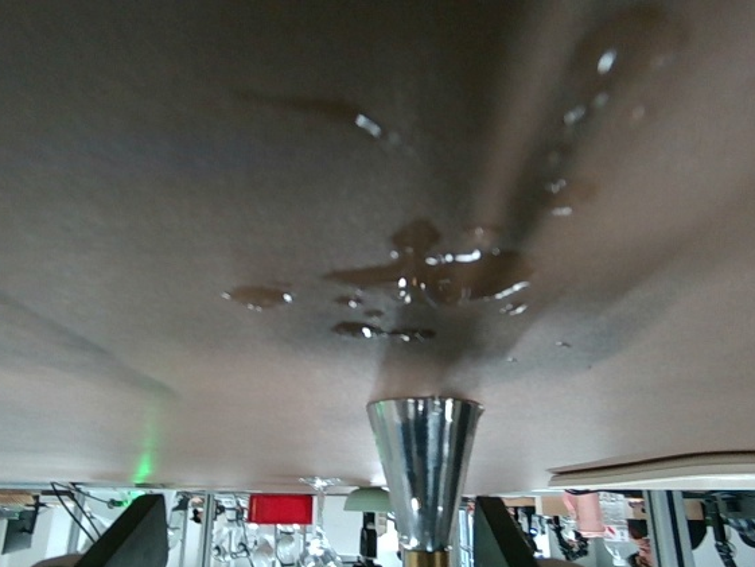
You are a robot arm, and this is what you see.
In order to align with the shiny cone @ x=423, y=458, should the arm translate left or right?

My answer: right.

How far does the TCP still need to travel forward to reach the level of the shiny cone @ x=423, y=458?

Around 0.7 centimeters forward.

